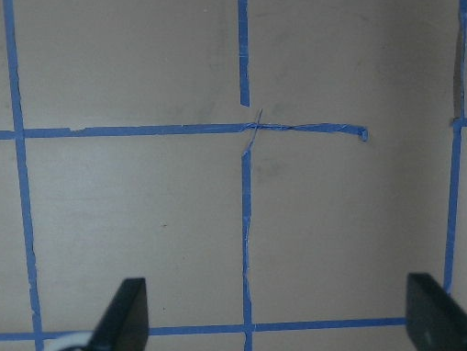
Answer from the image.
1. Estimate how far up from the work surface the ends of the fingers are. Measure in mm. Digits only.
310
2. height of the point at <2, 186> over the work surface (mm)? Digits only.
0
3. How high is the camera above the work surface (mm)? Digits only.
459
